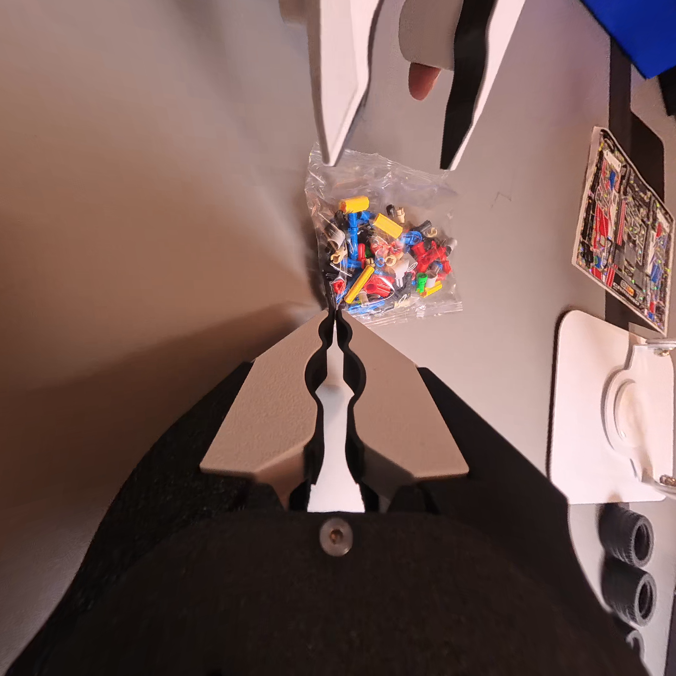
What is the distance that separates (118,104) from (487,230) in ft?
0.772

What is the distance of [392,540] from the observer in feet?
0.160

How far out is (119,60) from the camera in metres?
0.127

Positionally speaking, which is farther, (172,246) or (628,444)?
(628,444)

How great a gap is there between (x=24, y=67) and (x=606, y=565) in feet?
1.678

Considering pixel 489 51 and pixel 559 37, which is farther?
pixel 559 37

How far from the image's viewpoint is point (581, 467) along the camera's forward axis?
0.820ft

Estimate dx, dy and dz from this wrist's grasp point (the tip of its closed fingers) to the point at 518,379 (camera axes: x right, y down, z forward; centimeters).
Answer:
(14.5, 4.8, 7.5)

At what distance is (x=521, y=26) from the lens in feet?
0.837

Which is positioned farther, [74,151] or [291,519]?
[74,151]

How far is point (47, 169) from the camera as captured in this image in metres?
0.115

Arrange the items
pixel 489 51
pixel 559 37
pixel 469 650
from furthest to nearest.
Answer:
pixel 559 37 > pixel 489 51 > pixel 469 650

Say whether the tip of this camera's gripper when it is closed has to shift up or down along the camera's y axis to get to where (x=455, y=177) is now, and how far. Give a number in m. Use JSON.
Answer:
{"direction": "up", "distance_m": 0.105}

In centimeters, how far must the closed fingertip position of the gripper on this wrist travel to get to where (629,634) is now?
38.8

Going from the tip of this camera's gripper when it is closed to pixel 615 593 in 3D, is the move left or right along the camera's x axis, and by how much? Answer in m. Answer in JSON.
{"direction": "right", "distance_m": 0.243}

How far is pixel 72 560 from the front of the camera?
4.39 inches

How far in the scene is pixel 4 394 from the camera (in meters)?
0.106

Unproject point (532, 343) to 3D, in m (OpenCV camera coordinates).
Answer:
(0.163, 0.005, 0.237)

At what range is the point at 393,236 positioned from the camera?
0.160 metres

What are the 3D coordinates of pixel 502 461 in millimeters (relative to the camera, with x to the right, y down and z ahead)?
(38, 29, 66)

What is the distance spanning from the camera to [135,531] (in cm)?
5.3

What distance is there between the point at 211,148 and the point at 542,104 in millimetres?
304

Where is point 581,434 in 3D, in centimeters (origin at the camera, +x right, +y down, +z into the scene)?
(21.7, 8.6, 25.3)

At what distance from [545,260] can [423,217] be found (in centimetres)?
13.9

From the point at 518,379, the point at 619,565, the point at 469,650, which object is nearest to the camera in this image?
the point at 469,650

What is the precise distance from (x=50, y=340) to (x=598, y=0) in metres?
0.554

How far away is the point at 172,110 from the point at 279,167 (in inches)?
2.09
